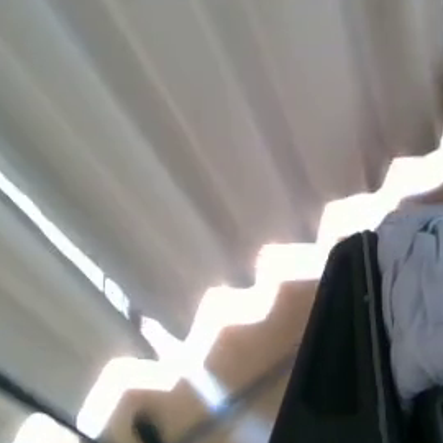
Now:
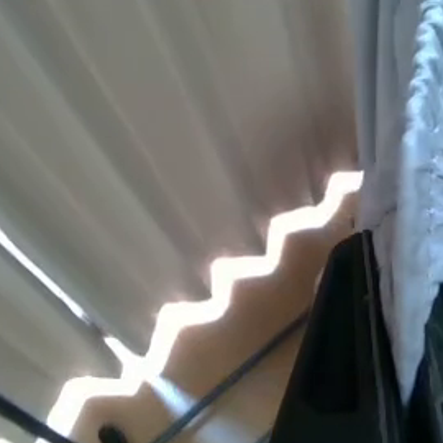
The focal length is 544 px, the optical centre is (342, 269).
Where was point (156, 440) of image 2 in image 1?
[190, 437]
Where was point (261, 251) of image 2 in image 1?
[311, 239]
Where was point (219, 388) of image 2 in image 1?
[256, 383]
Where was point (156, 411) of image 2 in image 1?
[193, 408]
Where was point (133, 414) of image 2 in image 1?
[169, 409]
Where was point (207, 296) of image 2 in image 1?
[251, 282]
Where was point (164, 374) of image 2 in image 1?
[206, 366]
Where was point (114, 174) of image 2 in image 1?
[151, 155]
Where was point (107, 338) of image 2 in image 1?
[144, 326]
